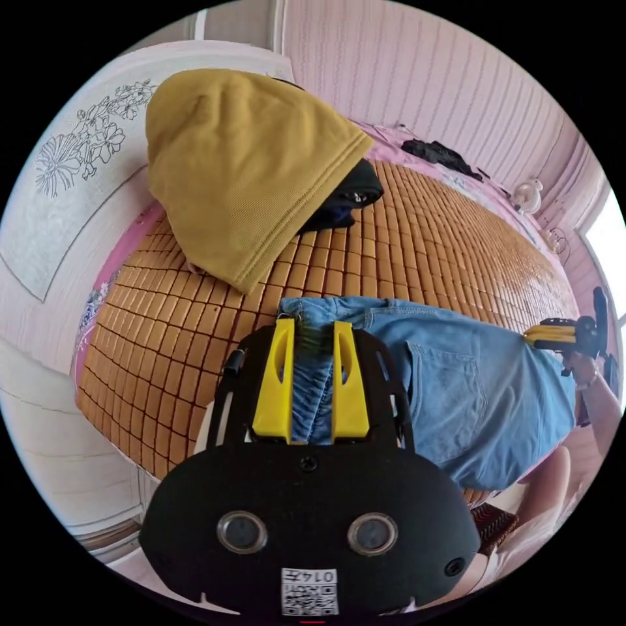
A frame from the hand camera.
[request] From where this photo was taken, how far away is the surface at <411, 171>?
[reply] 50.9 cm
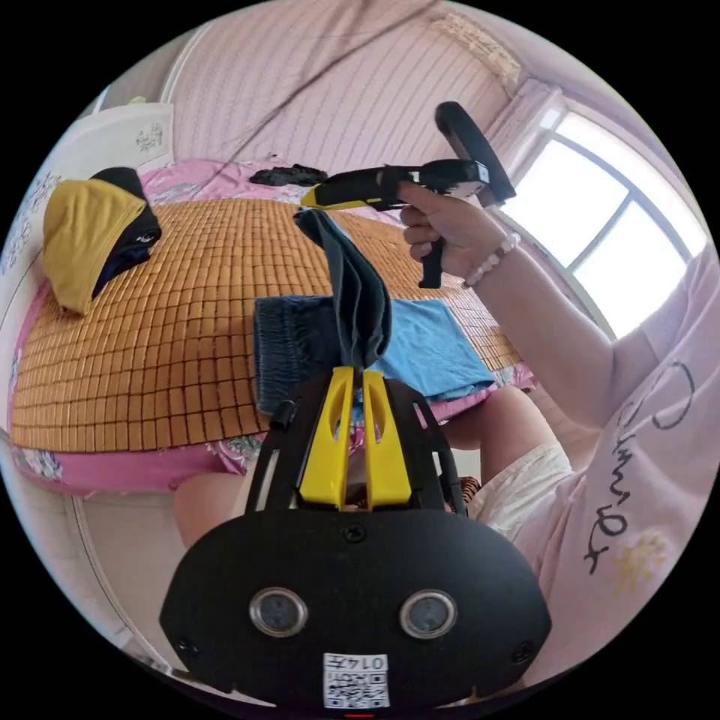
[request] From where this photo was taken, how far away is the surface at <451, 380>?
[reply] 50.1 cm
